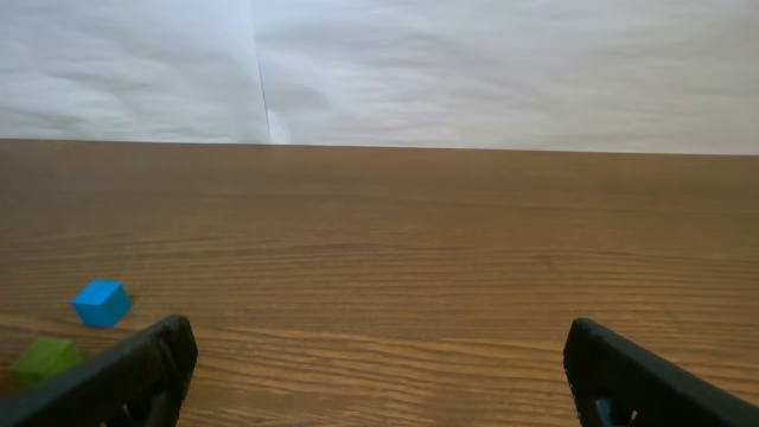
Query: Which way should a virtual pan shift the view, left or right, so that the small green cube seen at [51, 355] drifts toward the centre?
Result: left
Query: After the wrist spins the camera 180 degrees about its viewing axis, where does the small blue plastic cube seen at [101, 304] appear, right or left?
Result: right
